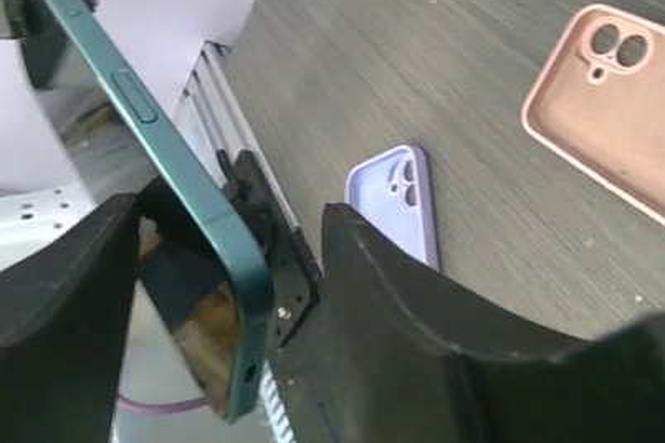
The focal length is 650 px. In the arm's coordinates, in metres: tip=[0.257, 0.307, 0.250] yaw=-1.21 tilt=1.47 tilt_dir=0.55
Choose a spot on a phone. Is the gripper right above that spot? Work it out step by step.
Phone: pixel (124, 93)
Where the gripper would land: (228, 213)
Error right in the picture: about 0.012 m, ignoring height (the point only appears left of the landing spot because of the viewpoint)
Error up in the picture: about 0.016 m
Picture right, in the arm's axes = (cos(yaw), sin(yaw)) = (cos(-1.21), sin(-1.21)) = (0.353, -0.936)
Picture up, in the arm's axes = (-sin(yaw), cos(yaw)) = (0.936, 0.353)
Move = error right * picture right + error up * picture up = 0.012 * (0.353, -0.936) + 0.016 * (0.936, 0.353) = (0.019, -0.006) m
Goal = tip + move = (0.257, 0.307) + (0.019, -0.006) = (0.276, 0.301) m
Length of the move = sqrt(0.019^2 + (-0.006)^2) = 0.01992 m
Lined up (within 0.02 m)? 0.01992 < 0.02, so yes
